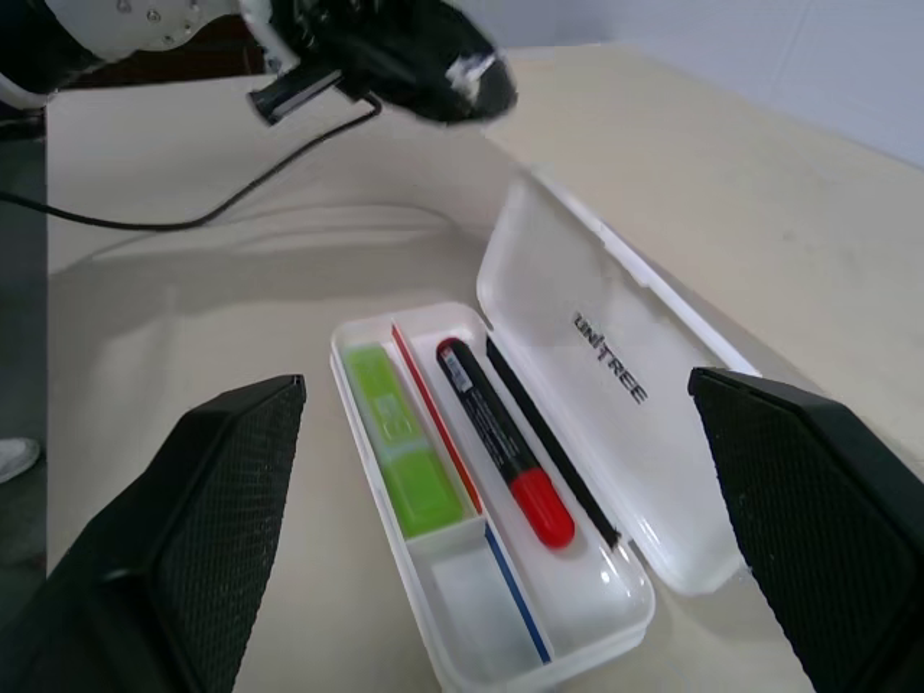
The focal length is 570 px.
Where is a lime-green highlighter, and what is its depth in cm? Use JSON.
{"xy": [425, 501], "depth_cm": 23.9}
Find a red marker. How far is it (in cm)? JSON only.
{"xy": [534, 491], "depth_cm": 24.2}
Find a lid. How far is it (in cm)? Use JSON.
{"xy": [598, 338], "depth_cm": 25.2}
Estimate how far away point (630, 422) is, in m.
0.239
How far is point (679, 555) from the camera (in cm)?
22.0
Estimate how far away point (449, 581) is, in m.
0.224
